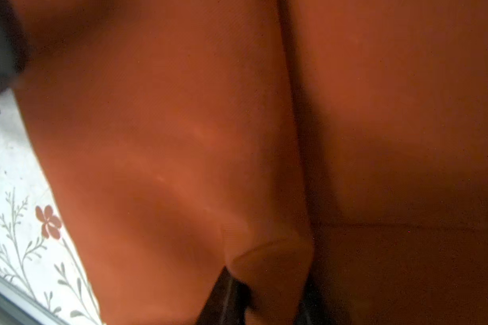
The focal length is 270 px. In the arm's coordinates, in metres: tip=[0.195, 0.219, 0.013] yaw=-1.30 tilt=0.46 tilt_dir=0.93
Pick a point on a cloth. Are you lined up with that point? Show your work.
Cloth: at (368, 71)
Going straight down, the gripper lands at: (271, 279)
Gap right in the picture ≈ 0.030 m
Gap up in the picture ≈ 0.067 m
Picture right, in the arm's axes = (cos(yaw), sin(yaw)) = (cos(-1.30), sin(-1.30)) = (0.267, -0.964)
Picture up, in the arm's axes = (-sin(yaw), cos(yaw)) = (0.964, 0.267)
Move = gap right · picture right + gap up · picture up = 0.030 · (0.267, -0.964) + 0.067 · (0.964, 0.267) = (0.073, -0.011) m
New position = tip + move = (0.195, 0.219) + (0.073, -0.011) = (0.268, 0.208) m
Length of the move = √(0.073² + (-0.011)²) = 0.074 m
Lined up (within 0.02 m)? 0.074 ≥ 0.02, so no
